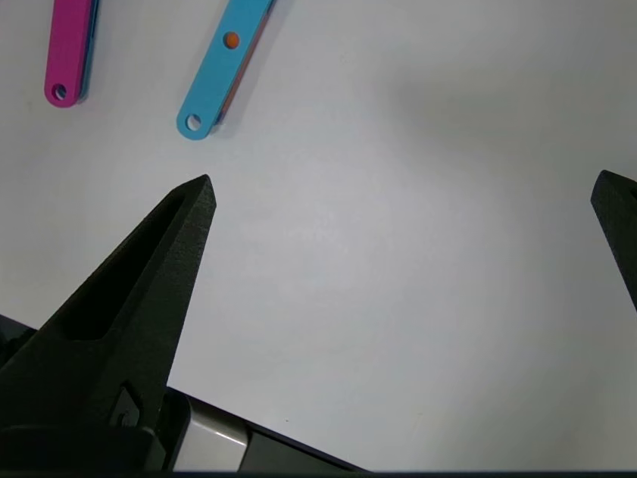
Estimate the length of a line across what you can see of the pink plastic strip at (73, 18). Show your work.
Real size ≈ 2.2 cm
Endpoints: (52, 16), (90, 21)
Apparent size = √((90 − 52)² + (21 − 16)²) = 38 px
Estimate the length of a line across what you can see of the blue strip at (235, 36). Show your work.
Real size ≈ 2.0 cm
Endpoints: (217, 28), (251, 43)
Apparent size = √((251 − 217)² + (43 − 28)²) = 37 px
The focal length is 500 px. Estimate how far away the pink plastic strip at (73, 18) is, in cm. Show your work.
Depth = focal length × real size / apparent size = 500 × 2.2 / 38 = 28.9 cm
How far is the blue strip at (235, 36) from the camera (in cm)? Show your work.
Depth = focal length × real size / apparent size = 500 × 2.0 / 37 = 27.0 cm
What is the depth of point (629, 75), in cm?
26.1
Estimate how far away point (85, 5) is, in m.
0.274
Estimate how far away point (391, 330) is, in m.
0.301
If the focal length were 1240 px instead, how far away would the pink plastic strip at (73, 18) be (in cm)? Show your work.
Depth = focal length × real size / apparent size = 1240 × 2.2 / 38 = 71.8 cm
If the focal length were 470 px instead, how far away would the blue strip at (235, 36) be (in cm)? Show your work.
Depth = focal length × real size / apparent size = 470 × 2.0 / 37 = 25.4 cm
